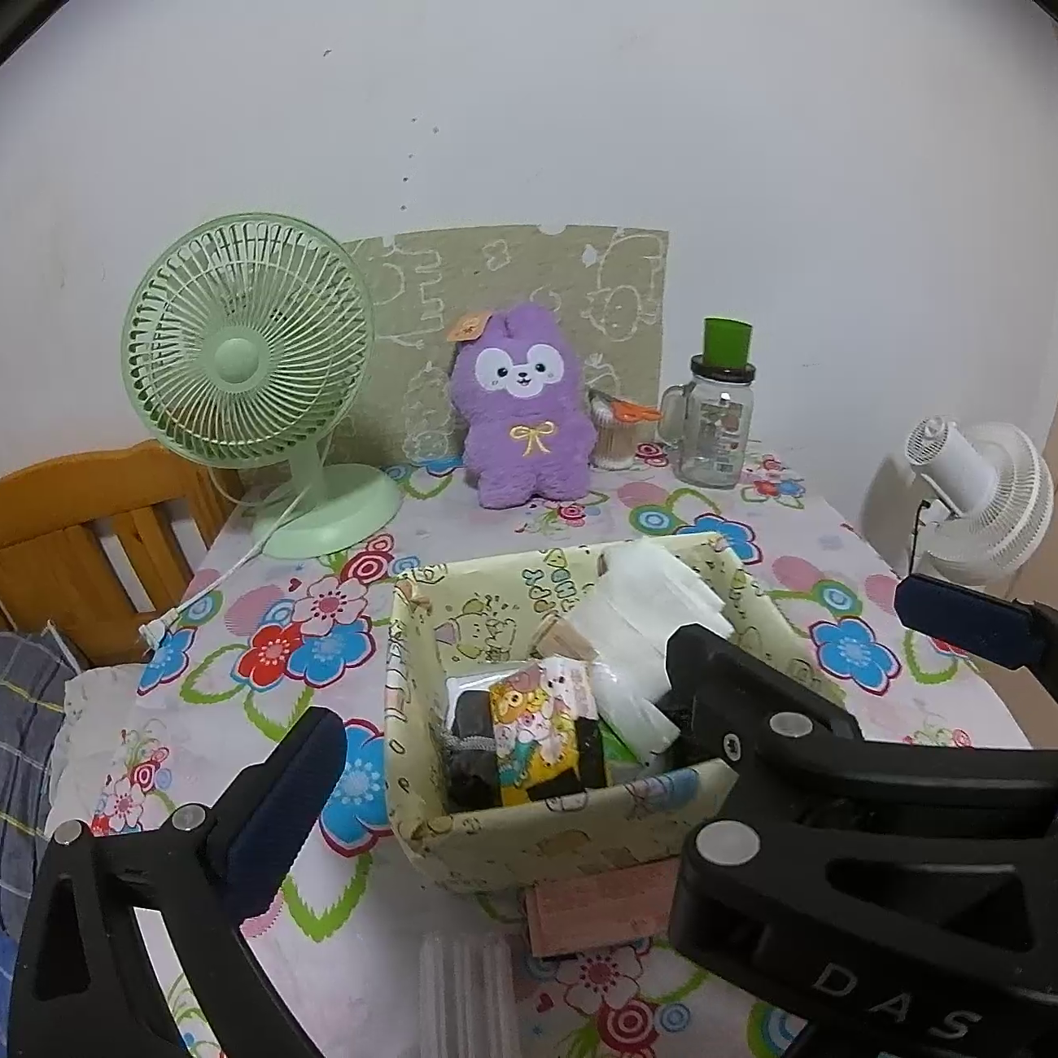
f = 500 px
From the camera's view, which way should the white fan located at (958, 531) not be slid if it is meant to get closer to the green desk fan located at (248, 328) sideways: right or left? right
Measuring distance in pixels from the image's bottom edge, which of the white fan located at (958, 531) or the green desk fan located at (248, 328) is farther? the green desk fan
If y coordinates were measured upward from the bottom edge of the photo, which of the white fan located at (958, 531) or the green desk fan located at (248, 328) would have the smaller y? the white fan
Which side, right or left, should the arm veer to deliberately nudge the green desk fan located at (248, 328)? left
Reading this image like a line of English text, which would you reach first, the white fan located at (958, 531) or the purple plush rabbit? the purple plush rabbit
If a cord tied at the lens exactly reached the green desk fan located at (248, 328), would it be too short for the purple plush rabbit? yes
